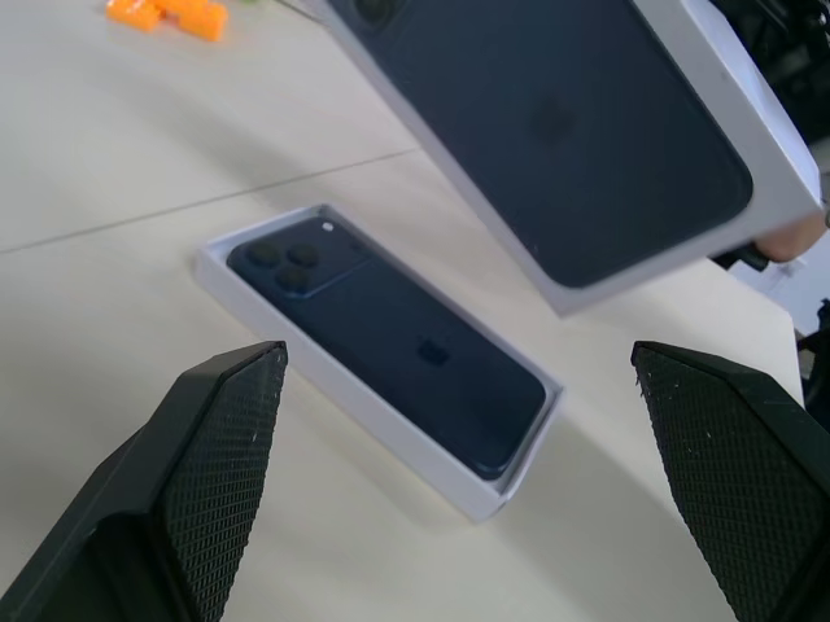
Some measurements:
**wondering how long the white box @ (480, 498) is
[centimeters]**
16.9

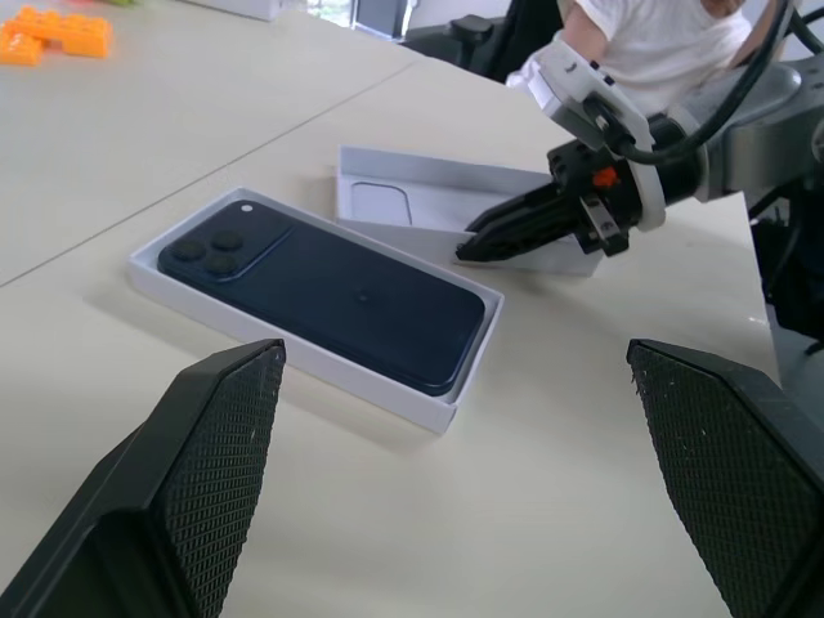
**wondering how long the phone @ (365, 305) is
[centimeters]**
15.4

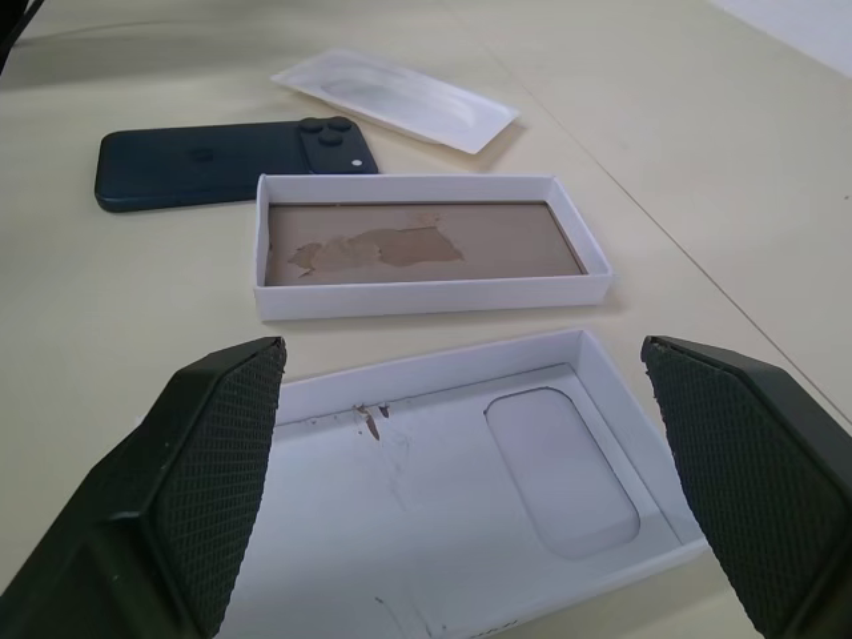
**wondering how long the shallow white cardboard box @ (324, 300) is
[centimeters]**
18.0

